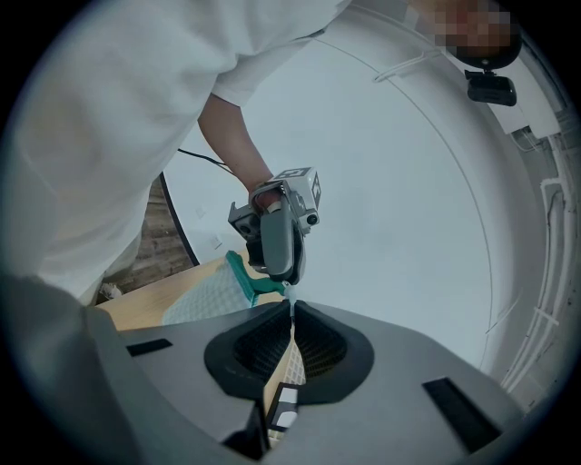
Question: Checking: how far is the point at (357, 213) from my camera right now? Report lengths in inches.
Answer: 28.2 inches

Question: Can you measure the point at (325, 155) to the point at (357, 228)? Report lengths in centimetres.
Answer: 45.4 centimetres

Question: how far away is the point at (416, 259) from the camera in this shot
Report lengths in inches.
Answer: 25.7 inches

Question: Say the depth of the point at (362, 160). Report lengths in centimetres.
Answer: 67.7 centimetres

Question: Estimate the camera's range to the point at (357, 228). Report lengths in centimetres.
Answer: 72.4 centimetres

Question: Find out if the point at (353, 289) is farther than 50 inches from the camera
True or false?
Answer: false

